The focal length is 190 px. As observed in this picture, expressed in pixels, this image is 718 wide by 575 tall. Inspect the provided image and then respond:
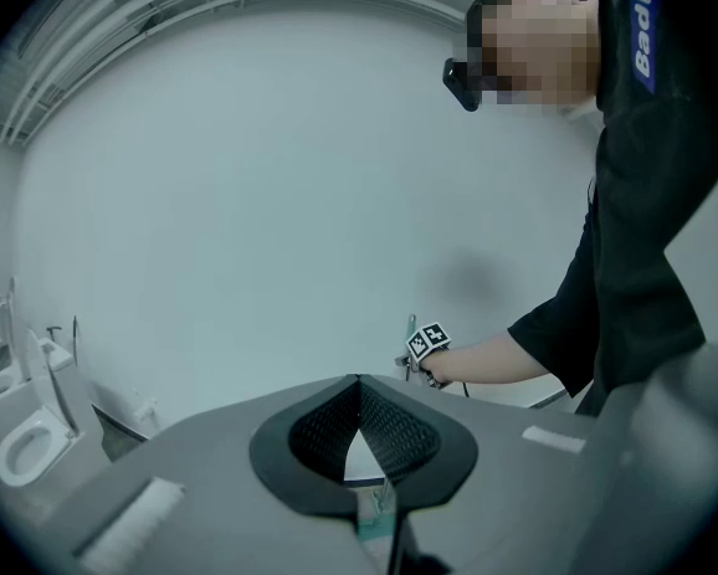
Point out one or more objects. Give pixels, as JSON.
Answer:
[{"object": "black shirt", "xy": [651, 160]}]

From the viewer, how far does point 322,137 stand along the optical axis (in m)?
0.508

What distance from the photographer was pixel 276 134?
0.484m

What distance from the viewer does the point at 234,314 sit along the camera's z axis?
553 mm

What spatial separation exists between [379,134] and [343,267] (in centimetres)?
47.8

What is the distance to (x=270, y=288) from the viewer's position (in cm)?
56.0

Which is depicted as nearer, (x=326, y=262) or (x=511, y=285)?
(x=326, y=262)

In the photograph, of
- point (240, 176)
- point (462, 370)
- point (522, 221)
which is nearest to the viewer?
point (462, 370)

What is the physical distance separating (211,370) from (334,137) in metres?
0.945

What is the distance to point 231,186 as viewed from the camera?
491mm

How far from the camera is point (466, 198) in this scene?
1.994ft

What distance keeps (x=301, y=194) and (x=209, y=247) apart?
35.2cm

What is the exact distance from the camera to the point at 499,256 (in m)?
0.664

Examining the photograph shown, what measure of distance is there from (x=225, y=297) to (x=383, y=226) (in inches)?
22.42

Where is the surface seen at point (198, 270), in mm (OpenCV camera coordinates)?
(-541, -57, 511)

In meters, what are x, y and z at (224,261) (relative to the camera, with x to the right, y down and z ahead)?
(-0.436, -0.084, 0.524)

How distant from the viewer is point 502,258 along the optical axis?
0.668 m

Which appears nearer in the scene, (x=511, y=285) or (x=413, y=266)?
(x=413, y=266)
